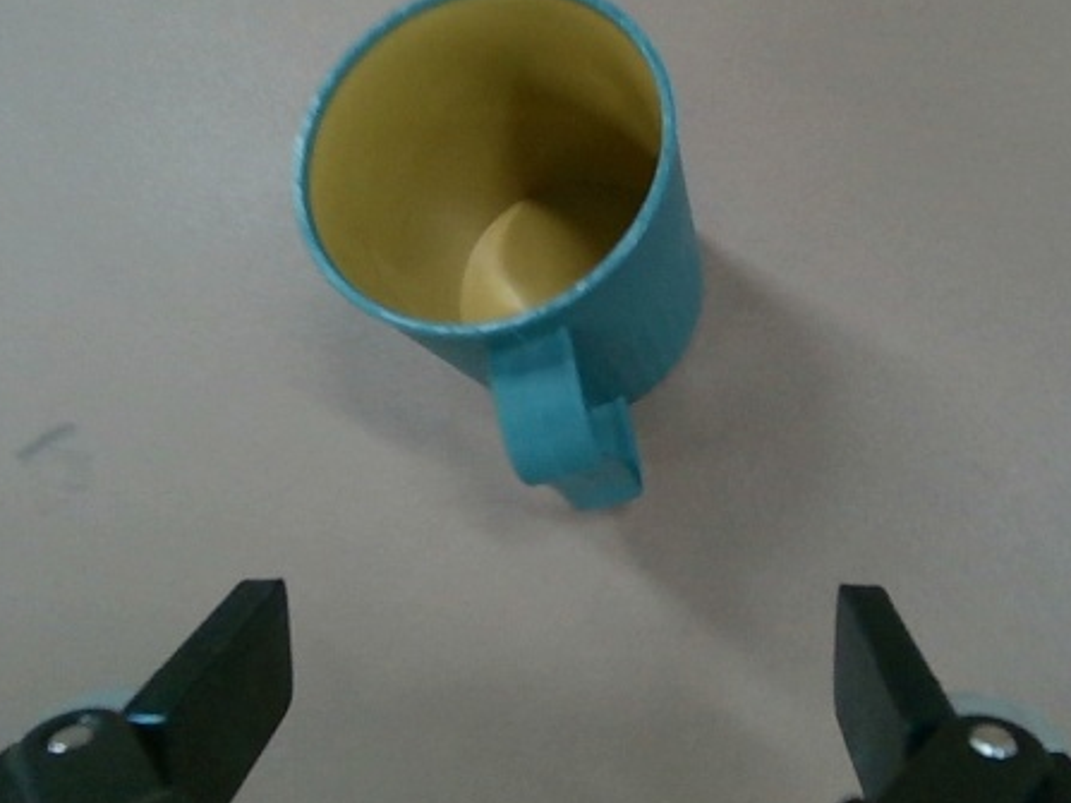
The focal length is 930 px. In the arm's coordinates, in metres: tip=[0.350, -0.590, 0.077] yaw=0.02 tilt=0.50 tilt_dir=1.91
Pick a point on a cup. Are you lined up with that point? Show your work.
Cup: pixel (494, 195)
Where the gripper would land: (638, 645)
Offset right in the picture ≈ -0.038 m
Offset up in the picture ≈ 0.127 m
Picture right, in the arm's axes = (cos(yaw), sin(yaw)) = (cos(0.02), sin(0.02)) = (1.000, 0.020)
Picture up, in the arm's axes = (-sin(yaw), cos(yaw)) = (-0.020, 1.000)
Move = offset right × picture right + offset up × picture up = -0.038 × (1.000, 0.020) + 0.127 × (-0.020, 1.000) = (-0.041, 0.126) m
New position = tip + move = (0.350, -0.590) + (-0.041, 0.126) = (0.309, -0.464) m
Distance to move = √((-0.041)² + 0.126²) = 0.133 m
Lined up (within 0.02 m)? 0.133 ≥ 0.02, so no
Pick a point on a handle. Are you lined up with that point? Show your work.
Handle: pixel (569, 444)
Where the gripper would land: (638, 645)
Offset right in the picture ≈ 0.000 m
Offset up in the picture ≈ 0.036 m
Picture right, in the arm's axes = (cos(yaw), sin(yaw)) = (cos(0.02), sin(0.02)) = (1.000, 0.020)
Picture up, in the arm's axes = (-sin(yaw), cos(yaw)) = (-0.020, 1.000)
Move = offset right × picture right + offset up × picture up = 0.000 × (1.000, 0.020) + 0.036 × (-0.020, 1.000) = (-0.001, 0.036) m
New position = tip + move = (0.350, -0.590) + (-0.001, 0.036) = (0.349, -0.554) m
Distance to move = √((-0.001)² + 0.036²) = 0.036 m
Lined up (within 0.02 m)? 0.036 ≥ 0.02, so no
